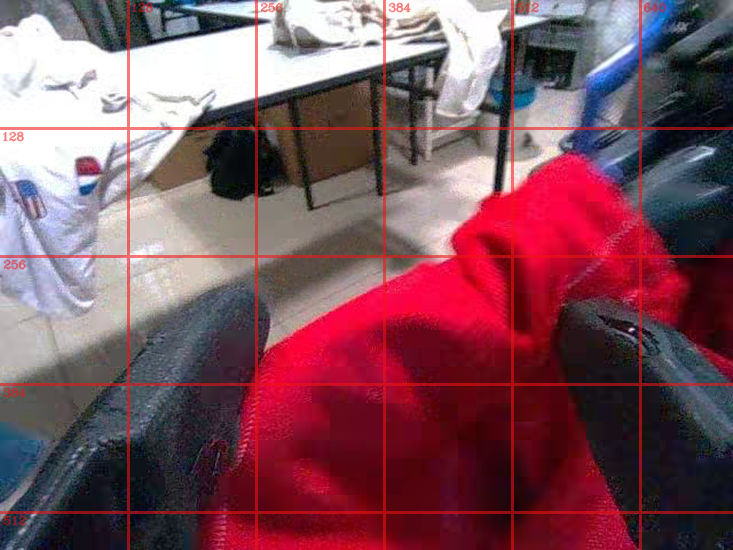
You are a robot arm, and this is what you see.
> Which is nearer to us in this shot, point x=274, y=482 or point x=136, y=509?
Point x=136, y=509 is nearer the lens.
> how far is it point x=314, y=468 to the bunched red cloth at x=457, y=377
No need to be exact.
Close to 3 cm.
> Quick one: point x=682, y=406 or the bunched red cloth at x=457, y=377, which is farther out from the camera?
Farther: the bunched red cloth at x=457, y=377
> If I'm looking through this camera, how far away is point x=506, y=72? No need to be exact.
About 112 cm from the camera.
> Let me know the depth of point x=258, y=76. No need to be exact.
About 85 cm from the camera.
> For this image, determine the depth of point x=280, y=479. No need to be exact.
Roughly 8 cm.
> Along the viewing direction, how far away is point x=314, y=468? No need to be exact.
Its depth is about 9 cm.
